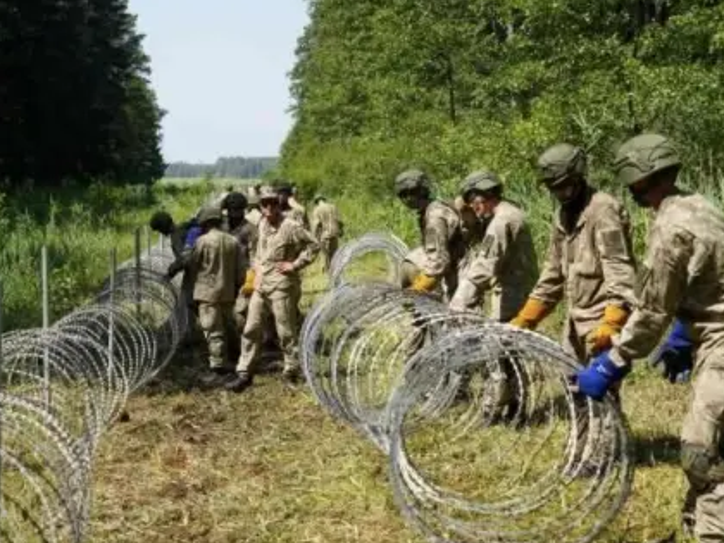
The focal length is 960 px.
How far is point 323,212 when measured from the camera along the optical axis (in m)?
15.0

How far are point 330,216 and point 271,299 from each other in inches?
231

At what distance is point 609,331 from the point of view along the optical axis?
204 inches

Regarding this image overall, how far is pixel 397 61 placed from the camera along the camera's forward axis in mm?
22232

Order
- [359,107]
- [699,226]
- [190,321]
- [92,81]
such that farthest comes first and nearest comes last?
[92,81]
[359,107]
[190,321]
[699,226]

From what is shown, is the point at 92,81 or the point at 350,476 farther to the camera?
the point at 92,81

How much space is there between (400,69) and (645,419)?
16.4 meters

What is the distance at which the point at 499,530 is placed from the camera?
539cm

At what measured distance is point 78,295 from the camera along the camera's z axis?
1271cm

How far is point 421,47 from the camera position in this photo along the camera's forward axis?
70.2ft

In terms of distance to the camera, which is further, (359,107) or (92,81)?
(92,81)

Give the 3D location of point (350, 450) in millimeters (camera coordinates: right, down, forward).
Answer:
(-84, 1324, 7071)

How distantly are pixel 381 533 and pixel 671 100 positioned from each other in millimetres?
9081

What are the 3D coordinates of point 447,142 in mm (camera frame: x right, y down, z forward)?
(1563, -2381, 17879)

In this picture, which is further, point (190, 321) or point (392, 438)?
point (190, 321)

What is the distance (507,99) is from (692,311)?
51.6 feet

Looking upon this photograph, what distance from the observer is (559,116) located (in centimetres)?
1349

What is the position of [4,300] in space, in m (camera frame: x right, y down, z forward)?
(-3.95, 0.32, 10.37)

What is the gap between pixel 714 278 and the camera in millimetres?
4410

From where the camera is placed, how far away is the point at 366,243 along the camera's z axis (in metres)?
11.3

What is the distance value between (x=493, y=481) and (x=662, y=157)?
2.56 m

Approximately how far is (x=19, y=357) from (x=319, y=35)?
4130cm

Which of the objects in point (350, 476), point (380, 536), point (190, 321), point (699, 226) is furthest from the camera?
point (190, 321)
